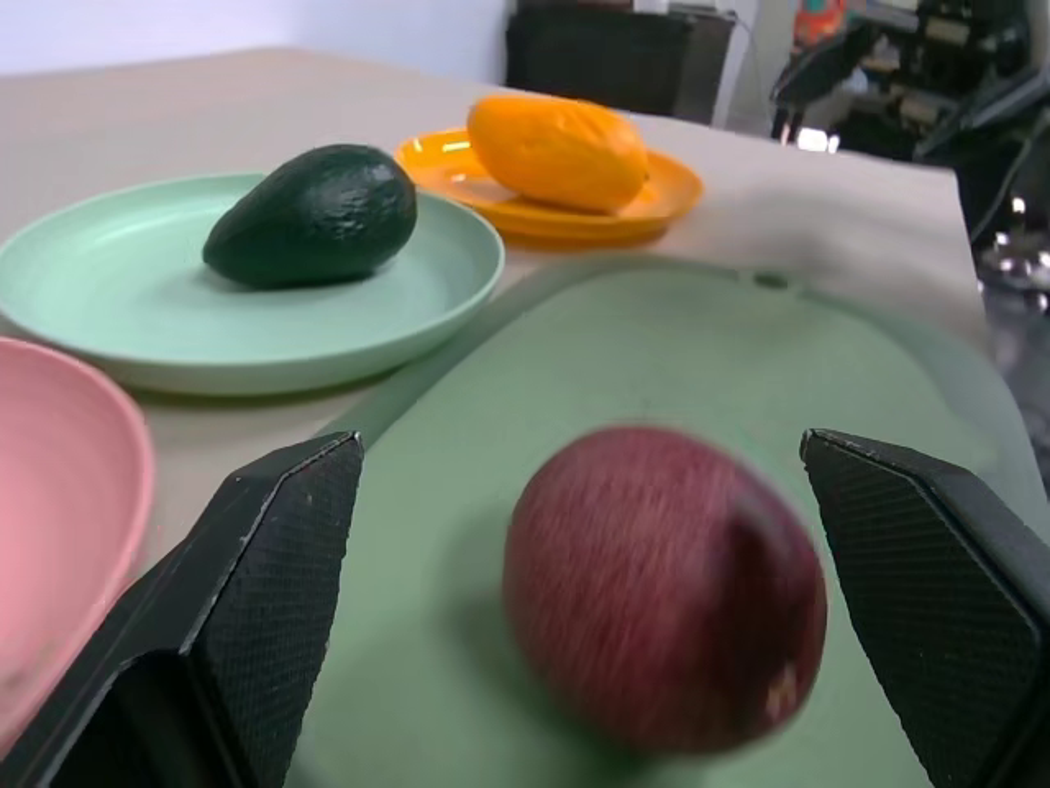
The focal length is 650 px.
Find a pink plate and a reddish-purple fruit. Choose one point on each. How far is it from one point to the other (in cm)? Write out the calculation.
Pink plate: at (74, 439), depth ≈ 17.5 cm
Reddish-purple fruit: at (665, 598), depth ≈ 9.7 cm
Offset in the image plane ≈ 14.6 cm
Depth offset = 17.5 − 9.7 = 7.8 cm
Straight-line distance = √(offset in the image plane² + depth offset²) = √(14.6² + 7.8²) = 16.6 cm
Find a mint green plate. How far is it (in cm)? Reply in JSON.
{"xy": [107, 279], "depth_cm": 25.8}
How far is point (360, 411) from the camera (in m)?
0.208
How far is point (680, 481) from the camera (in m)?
0.110
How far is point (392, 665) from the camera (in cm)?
13.6
